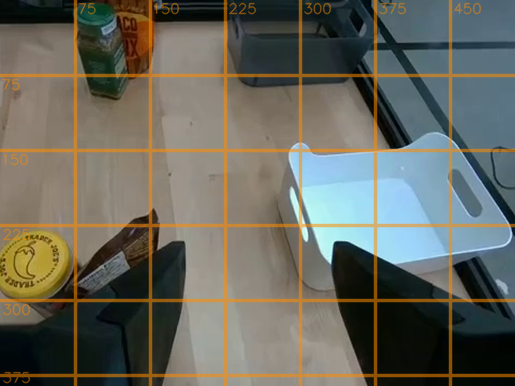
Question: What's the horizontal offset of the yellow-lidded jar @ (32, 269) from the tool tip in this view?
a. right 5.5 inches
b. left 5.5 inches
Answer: b.

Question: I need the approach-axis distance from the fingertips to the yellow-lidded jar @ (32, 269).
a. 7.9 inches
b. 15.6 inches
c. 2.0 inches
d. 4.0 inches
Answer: d.

